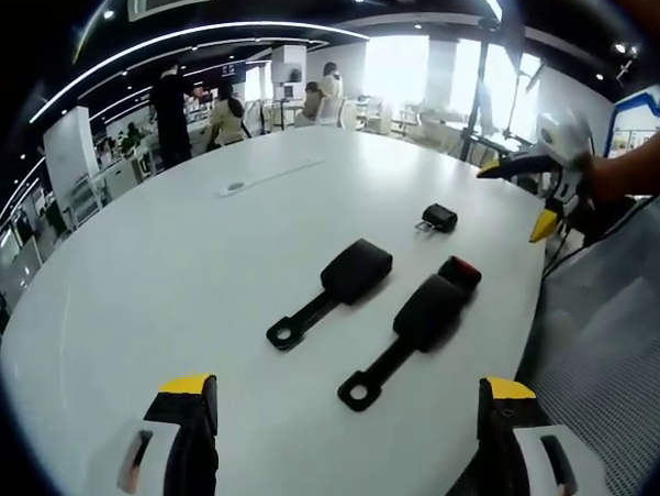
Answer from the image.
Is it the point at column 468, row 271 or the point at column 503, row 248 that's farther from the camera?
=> The point at column 503, row 248.
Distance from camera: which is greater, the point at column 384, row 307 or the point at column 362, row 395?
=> The point at column 384, row 307.
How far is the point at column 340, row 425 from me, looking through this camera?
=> About 142 millimeters.
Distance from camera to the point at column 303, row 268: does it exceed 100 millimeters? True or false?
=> True.
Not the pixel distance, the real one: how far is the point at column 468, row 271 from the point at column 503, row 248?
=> About 151 millimeters.
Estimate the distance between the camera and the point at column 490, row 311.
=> About 217 millimeters.
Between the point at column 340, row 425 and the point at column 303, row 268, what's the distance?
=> About 176 millimeters.
